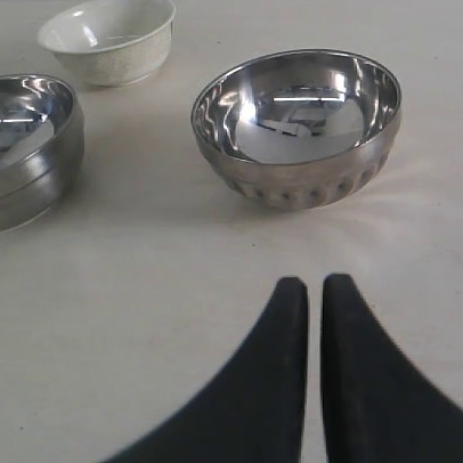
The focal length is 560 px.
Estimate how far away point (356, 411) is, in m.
0.069
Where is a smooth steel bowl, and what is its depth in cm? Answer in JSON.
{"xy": [295, 127], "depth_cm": 38.2}
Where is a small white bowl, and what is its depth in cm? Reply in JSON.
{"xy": [92, 32], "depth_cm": 56.6}
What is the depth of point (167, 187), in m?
0.411
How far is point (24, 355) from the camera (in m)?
0.307
